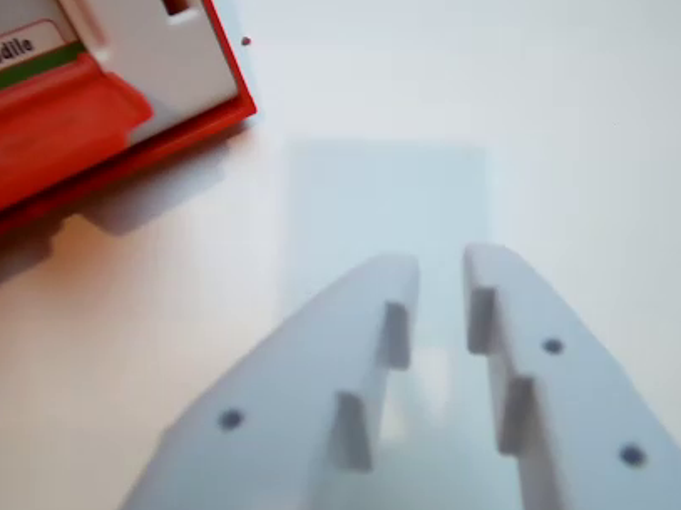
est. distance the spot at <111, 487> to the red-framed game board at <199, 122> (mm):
62
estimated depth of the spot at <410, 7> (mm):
127
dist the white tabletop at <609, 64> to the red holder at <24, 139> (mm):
123
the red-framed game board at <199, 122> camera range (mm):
106
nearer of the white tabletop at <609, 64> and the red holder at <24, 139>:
red holder
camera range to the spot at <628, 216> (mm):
124
